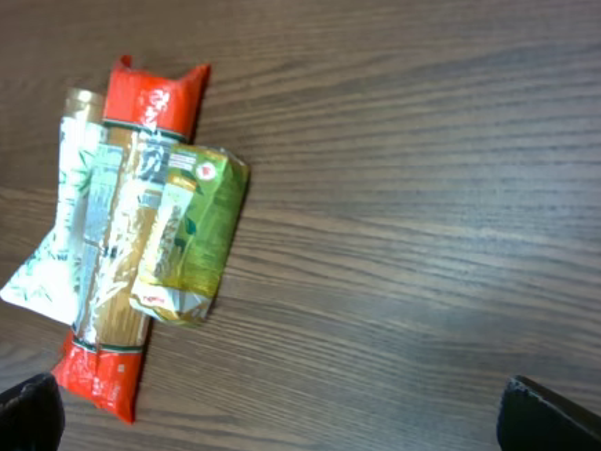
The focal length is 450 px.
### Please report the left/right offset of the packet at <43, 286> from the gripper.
Left 8.6 inches

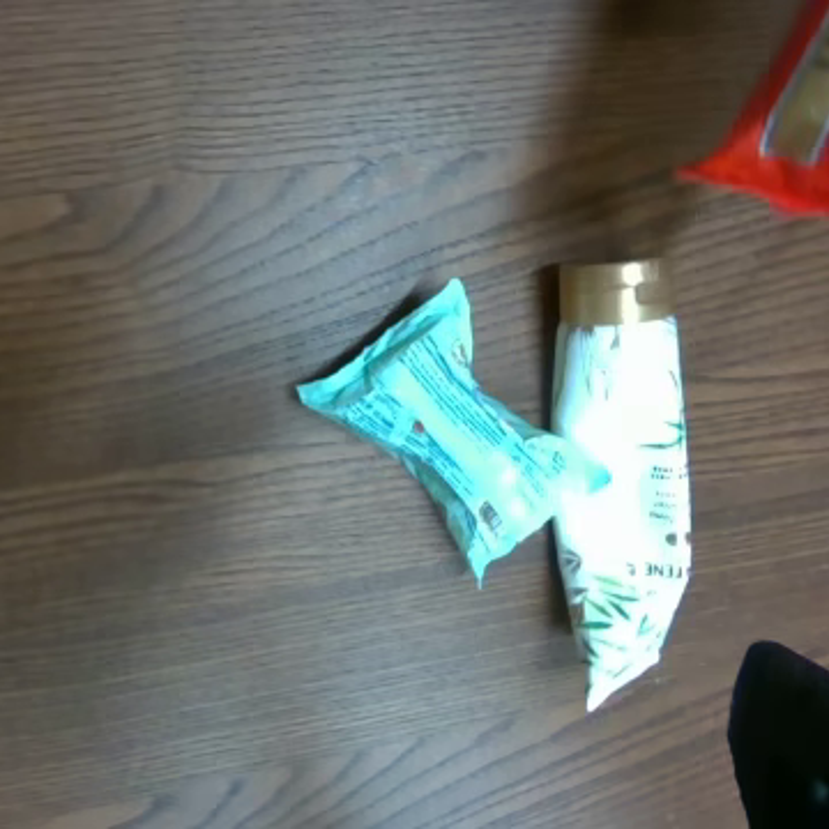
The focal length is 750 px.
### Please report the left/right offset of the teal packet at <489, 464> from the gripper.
Right 2.8 inches

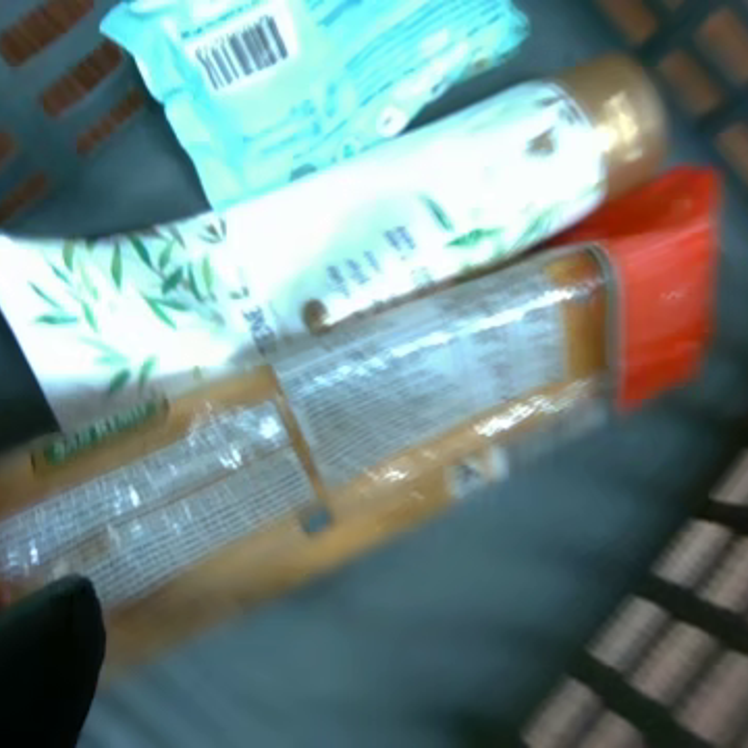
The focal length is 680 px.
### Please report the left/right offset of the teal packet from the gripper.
Left 1.8 inches

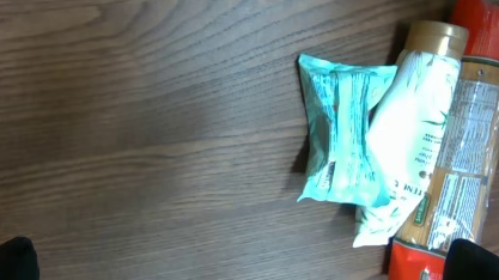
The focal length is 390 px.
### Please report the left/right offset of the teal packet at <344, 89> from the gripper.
Right 3.6 inches

